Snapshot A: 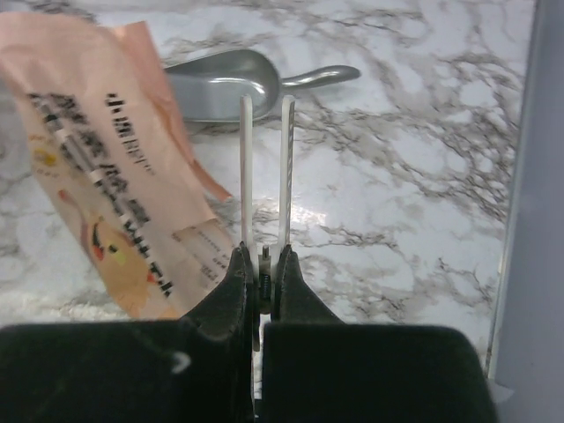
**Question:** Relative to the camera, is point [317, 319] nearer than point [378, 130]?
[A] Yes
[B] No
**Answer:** A

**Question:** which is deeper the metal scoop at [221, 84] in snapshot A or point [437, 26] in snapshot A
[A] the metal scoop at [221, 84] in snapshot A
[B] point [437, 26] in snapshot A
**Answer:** B

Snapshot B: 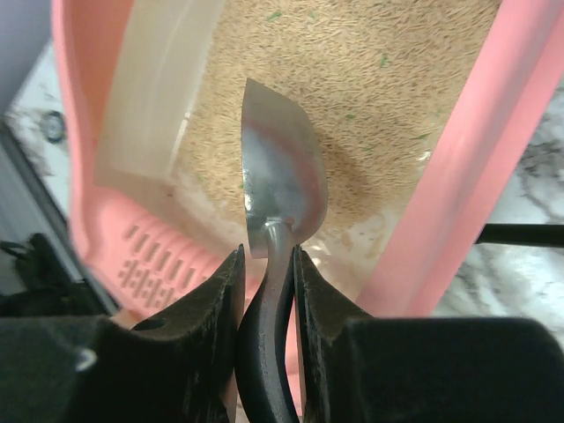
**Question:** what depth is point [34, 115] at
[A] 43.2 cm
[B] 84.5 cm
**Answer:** A

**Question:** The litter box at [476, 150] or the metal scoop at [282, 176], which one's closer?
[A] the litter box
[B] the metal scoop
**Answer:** A

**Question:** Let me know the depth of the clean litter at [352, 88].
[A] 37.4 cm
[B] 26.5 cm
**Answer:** B

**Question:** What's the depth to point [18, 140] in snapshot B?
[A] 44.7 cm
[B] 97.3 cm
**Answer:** A

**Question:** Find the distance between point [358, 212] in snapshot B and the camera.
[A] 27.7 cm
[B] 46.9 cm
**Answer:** A

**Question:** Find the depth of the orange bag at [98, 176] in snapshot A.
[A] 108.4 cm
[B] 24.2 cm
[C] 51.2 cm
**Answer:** B

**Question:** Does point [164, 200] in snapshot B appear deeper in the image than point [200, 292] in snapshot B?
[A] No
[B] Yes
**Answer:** B

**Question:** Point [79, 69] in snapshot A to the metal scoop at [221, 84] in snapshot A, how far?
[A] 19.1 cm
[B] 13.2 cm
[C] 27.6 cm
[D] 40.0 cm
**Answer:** A

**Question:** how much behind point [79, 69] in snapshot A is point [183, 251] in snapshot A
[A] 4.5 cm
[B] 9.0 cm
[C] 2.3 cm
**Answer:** A

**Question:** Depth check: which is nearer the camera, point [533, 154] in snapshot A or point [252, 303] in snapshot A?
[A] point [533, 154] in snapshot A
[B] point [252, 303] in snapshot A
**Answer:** B

